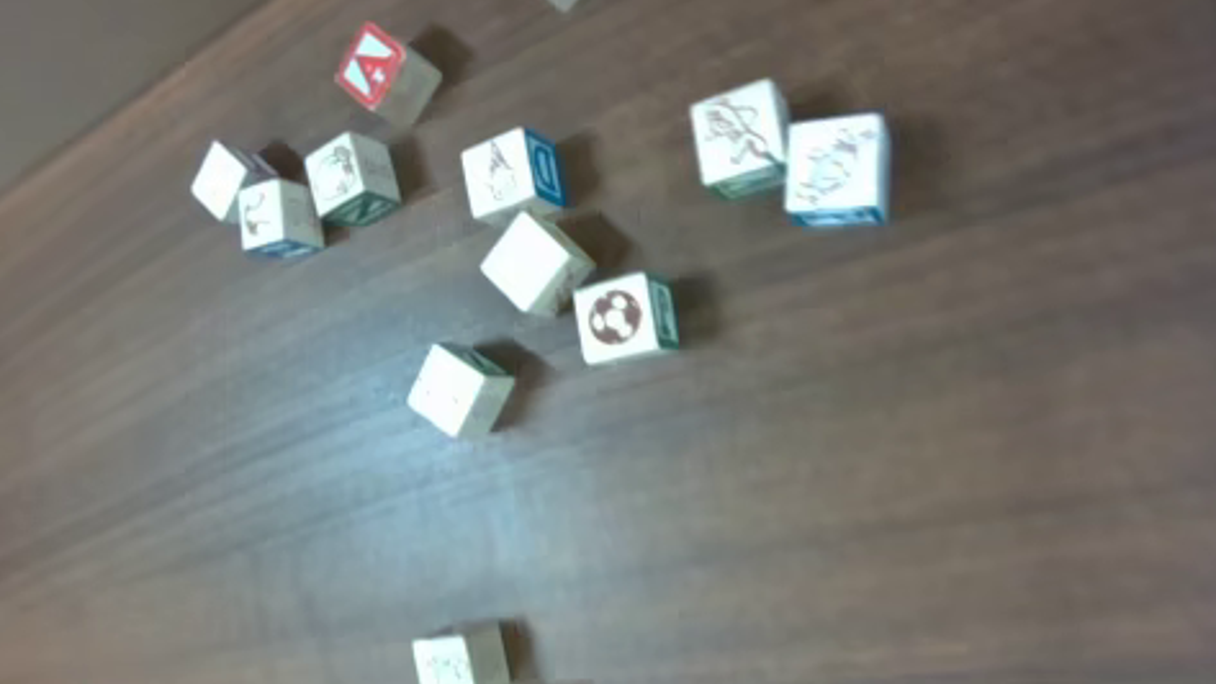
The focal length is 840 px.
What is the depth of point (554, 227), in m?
0.35
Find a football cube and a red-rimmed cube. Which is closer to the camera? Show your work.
Football cube: pixel (625, 304), depth ≈ 31.7 cm
Red-rimmed cube: pixel (392, 81), depth ≈ 36.7 cm
Compare the depths: 31.7 < 36.7
Closer: football cube
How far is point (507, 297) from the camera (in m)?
0.38
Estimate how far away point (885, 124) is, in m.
0.30
